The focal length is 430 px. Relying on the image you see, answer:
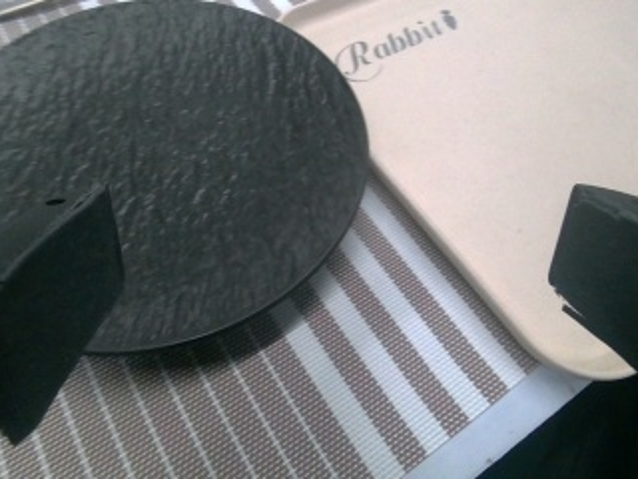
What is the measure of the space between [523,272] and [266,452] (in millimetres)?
143

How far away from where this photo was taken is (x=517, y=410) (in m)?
0.181

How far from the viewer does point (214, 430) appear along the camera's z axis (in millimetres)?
167

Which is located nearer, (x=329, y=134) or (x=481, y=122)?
(x=329, y=134)

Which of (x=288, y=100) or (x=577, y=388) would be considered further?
(x=288, y=100)

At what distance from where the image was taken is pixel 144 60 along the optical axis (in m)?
0.237

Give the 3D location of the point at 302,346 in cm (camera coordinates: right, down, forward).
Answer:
(-0.7, 4.6, 18.5)

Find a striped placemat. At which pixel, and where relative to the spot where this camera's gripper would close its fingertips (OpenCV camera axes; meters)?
(306, 390), offset (-0.008, 0.066, 0.069)

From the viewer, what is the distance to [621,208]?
76 millimetres

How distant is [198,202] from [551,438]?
181 mm

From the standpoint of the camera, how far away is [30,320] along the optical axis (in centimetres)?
6.2

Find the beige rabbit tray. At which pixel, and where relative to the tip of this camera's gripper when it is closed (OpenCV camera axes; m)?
[525, 150], offset (0.114, -0.045, 0.138)

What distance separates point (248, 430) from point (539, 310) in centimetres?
14.0

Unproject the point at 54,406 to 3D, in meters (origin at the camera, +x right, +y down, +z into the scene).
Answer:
(-0.104, 0.066, 0.167)

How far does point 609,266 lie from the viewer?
0.078 meters

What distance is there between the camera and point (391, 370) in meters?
0.184

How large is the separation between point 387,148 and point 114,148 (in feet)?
0.466

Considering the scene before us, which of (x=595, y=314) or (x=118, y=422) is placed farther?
(x=118, y=422)

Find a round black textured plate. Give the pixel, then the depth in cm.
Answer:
(140, 166), 20.9 cm

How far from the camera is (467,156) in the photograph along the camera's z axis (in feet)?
0.787
